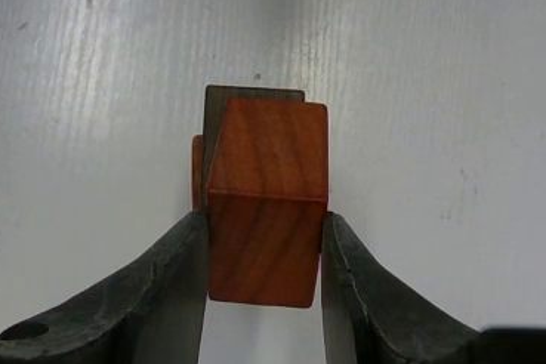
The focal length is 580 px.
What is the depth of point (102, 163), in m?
0.268
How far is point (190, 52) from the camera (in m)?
0.276
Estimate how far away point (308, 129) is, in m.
0.158
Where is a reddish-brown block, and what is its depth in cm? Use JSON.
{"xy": [268, 176], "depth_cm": 14.2}
